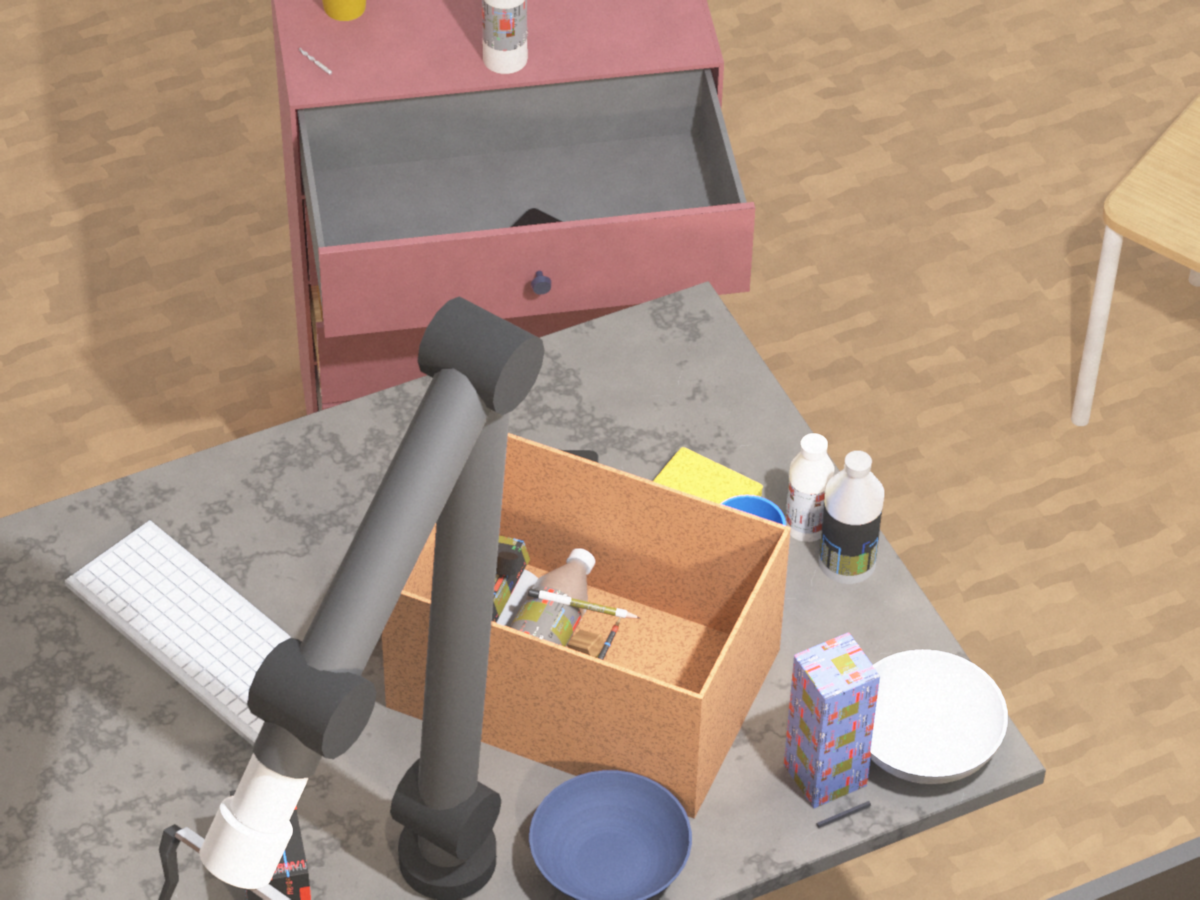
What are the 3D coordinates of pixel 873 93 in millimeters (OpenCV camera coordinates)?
(471, -614, 5689)

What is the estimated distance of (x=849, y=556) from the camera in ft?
12.652

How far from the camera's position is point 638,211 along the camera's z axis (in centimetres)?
452.2

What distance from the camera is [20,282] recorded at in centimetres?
536.1

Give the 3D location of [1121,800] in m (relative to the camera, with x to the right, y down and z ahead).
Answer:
(0.743, 0.500, 4.712)

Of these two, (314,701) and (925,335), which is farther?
(925,335)

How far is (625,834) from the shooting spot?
11.970 feet

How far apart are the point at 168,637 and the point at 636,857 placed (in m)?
0.612

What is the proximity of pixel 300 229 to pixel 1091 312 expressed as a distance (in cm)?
123.8

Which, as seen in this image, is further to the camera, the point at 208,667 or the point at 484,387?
the point at 208,667

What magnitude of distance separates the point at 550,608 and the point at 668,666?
0.570 ft

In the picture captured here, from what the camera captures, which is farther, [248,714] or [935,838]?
[935,838]

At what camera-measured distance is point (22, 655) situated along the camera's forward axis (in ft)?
12.491

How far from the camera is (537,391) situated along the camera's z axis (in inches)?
161.06

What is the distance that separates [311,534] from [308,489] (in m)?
0.071

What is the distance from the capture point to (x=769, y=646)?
3.763 metres

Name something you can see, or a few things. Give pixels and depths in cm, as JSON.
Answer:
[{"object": "bowl", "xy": [935, 717], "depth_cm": 376.1}]

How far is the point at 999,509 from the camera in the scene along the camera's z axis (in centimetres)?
507.0
